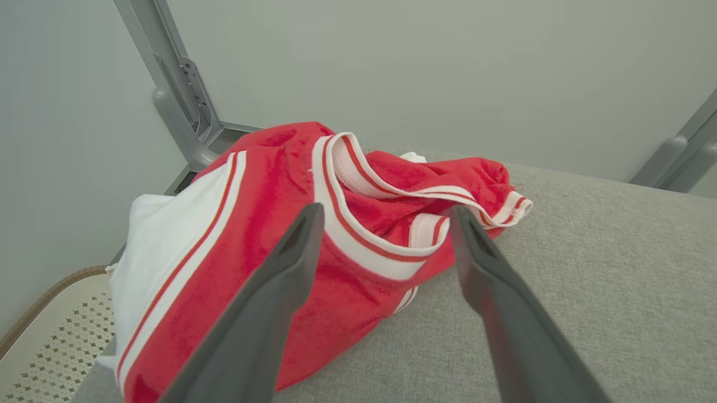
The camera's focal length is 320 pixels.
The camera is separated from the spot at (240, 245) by 16.7 centimeters.
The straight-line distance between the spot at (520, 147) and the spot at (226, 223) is 60.1 centimeters.
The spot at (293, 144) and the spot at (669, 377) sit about 25.5 centimeters from each other.
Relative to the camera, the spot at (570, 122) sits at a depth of 54.5 centimeters.
